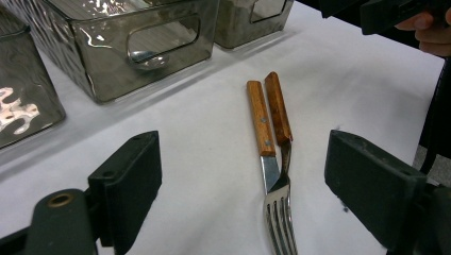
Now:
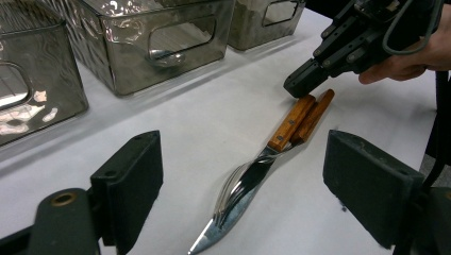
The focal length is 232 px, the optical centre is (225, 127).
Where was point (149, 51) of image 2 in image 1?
[128, 54]
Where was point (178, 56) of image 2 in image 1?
[160, 59]
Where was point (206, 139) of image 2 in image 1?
[192, 147]
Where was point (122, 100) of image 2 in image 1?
[103, 107]
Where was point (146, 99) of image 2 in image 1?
[128, 105]
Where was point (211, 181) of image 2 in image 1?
[196, 192]
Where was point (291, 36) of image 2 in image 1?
[281, 32]
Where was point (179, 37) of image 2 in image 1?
[163, 36]
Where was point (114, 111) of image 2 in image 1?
[94, 119]
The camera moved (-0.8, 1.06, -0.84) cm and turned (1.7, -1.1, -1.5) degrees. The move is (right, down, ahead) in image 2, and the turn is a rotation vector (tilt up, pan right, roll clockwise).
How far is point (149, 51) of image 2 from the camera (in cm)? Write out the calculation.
Same point in image 1: (128, 54)
Lens distortion: small
With the camera's turn undone = (128, 54) rotated by (-1.7, 1.1, 1.5) degrees = (136, 60)
Shift in x = 136 - 149 = -13 px
Pixels from centre = 136 - 225 = -89 px
Depth = (focal length · move right - pixels from centre · move ahead) / shift = (232 · (-0.8) - (-89) · (-0.84)) / (-13) = (-185.6 - 74.76) / (-13) = -260.36 / (-13) = 20.0 cm
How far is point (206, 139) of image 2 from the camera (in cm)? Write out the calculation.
Same point in image 1: (192, 147)
Lens distortion: small
With the camera's turn undone = (192, 147) rotated by (-1.7, 1.1, 1.5) degrees = (196, 153)
Shift in y = 153 - 139 = 14 px
Pixels from centre = 153 - 127 = 26 px
Depth = (focal length · move down - pixels from centre · move ahead) / shift = (232 · 1.06 - 26 · (-0.84)) / 14 = (245.92 - (-21.84)) / 14 = 267.76 / 14 = 19.1 cm
